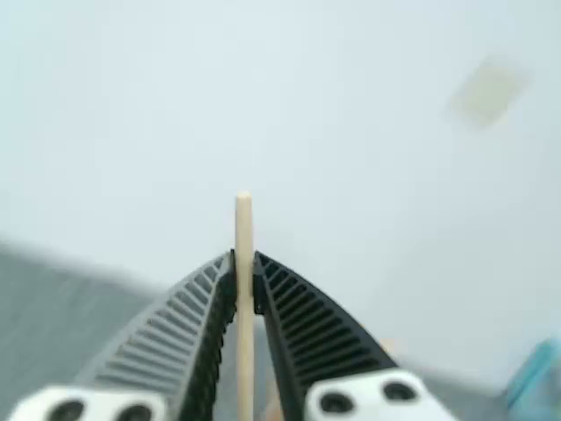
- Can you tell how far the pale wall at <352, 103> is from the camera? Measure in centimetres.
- About 48.0 cm.
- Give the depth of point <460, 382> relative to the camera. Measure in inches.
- About 26.7 in.
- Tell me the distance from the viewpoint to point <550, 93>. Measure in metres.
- About 0.480 m.
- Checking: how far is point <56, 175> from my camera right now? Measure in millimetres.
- About 514 mm.
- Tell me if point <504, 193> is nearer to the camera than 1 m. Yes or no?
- Yes.
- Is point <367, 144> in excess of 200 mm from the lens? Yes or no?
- Yes.
